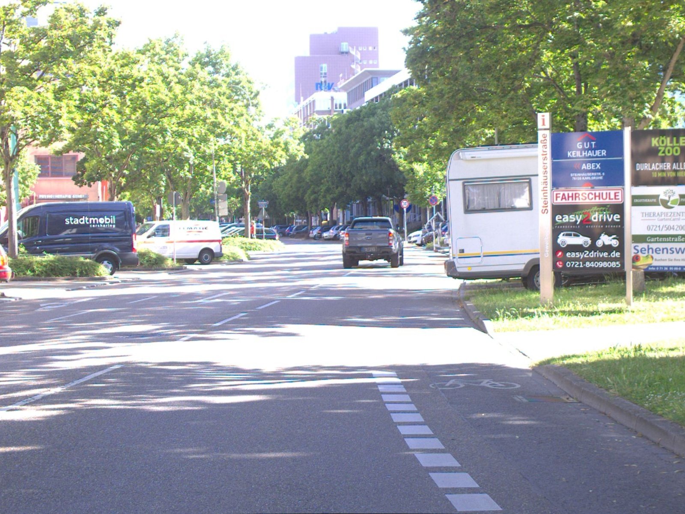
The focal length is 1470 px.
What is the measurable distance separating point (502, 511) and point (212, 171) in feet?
211

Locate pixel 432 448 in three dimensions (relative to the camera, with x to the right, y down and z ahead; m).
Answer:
(0.63, 1.33, 10.29)

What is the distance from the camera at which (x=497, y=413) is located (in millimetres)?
12164

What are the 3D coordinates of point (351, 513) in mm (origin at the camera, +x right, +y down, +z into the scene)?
(50, 1388, 8006)

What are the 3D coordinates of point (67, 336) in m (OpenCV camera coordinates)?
(-4.03, 1.15, 21.52)

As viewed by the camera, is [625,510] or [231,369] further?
[231,369]

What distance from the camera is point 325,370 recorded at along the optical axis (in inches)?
626

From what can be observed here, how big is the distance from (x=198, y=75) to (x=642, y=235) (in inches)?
1848

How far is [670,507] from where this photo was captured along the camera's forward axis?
26.6 feet

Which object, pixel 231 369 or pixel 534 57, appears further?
pixel 534 57

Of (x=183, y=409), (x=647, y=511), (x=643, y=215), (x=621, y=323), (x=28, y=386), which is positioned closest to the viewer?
(x=647, y=511)

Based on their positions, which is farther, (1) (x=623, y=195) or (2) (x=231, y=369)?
(1) (x=623, y=195)

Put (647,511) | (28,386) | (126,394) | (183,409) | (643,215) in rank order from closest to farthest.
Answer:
(647,511)
(183,409)
(126,394)
(28,386)
(643,215)

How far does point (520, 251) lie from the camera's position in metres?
28.6

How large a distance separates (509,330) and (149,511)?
522 inches

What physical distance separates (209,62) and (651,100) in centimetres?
4796

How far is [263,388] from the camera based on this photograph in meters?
14.1

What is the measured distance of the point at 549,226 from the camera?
1125 inches

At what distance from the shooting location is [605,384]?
13.3m

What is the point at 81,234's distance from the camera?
4720 centimetres

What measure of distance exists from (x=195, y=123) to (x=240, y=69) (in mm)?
15680

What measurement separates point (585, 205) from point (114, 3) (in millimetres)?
23664

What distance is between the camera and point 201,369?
15.9 meters
